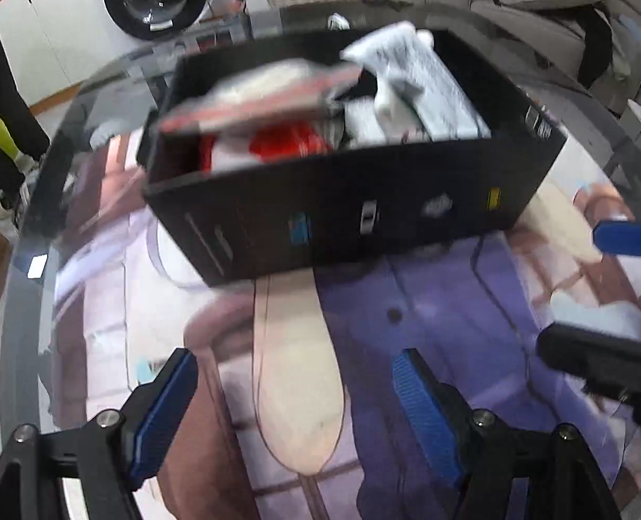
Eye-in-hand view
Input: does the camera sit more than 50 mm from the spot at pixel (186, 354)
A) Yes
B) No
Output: A)
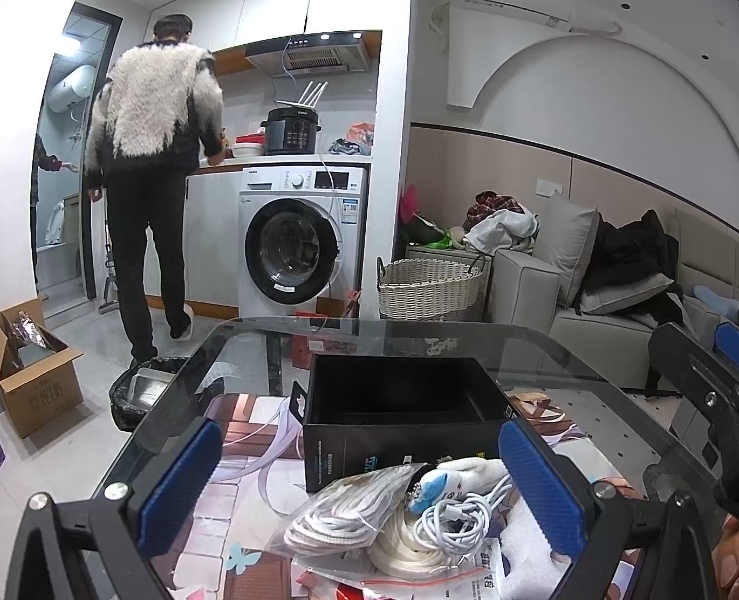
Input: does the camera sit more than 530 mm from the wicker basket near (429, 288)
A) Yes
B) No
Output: A)
